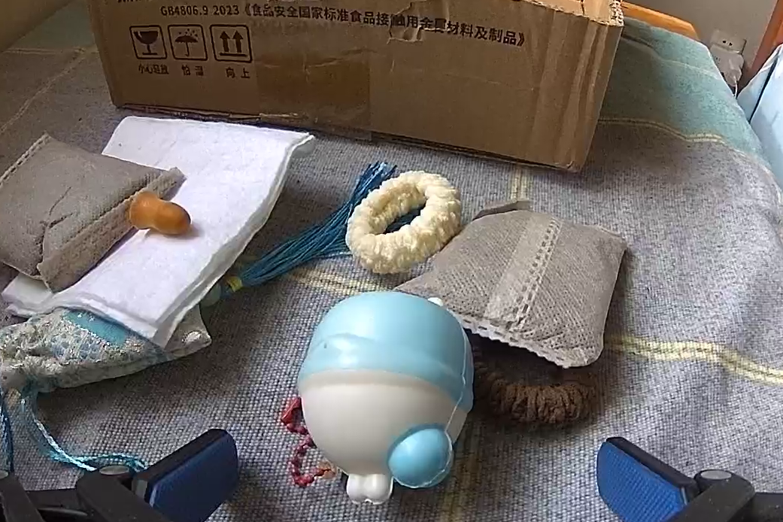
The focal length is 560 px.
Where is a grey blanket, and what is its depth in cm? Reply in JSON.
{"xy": [715, 368], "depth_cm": 17.9}
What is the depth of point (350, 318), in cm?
13.7
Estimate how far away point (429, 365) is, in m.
0.13
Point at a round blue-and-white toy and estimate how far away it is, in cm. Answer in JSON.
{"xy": [385, 381], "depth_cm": 12.7}
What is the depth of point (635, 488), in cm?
11.8
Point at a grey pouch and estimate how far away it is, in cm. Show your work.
Pixel: (527, 279)
Edges: (447, 245), (608, 308)
Size in the image = √((608 − 447)² + (308 − 245)²) = 173 px
Physical size ≈ 5.7 cm
Distance = focal length × physical size / size in the image = 560 × 5.7 / 173 = 18.5 cm
